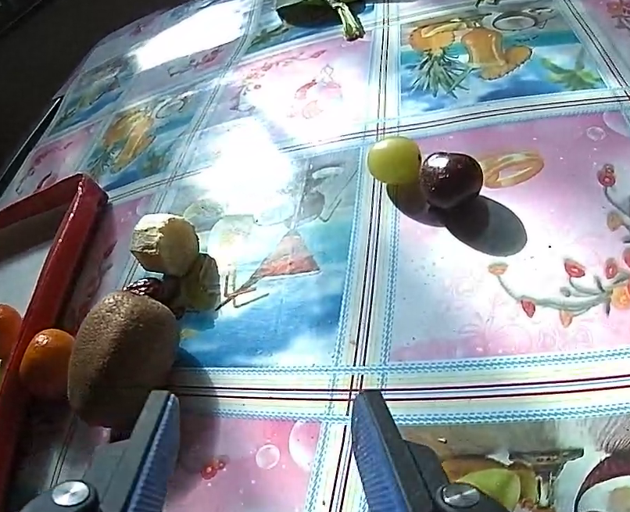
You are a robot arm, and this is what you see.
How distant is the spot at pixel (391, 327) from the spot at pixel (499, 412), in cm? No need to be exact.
My estimate is 5 centimeters.
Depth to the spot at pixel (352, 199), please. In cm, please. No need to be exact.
Its depth is about 23 centimeters.
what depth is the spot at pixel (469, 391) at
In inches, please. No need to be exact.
Approximately 6 inches.
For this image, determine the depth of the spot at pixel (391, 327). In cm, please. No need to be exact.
18 centimeters, roughly.
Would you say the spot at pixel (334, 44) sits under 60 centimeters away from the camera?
Yes
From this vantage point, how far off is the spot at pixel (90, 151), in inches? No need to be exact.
About 16 inches from the camera.
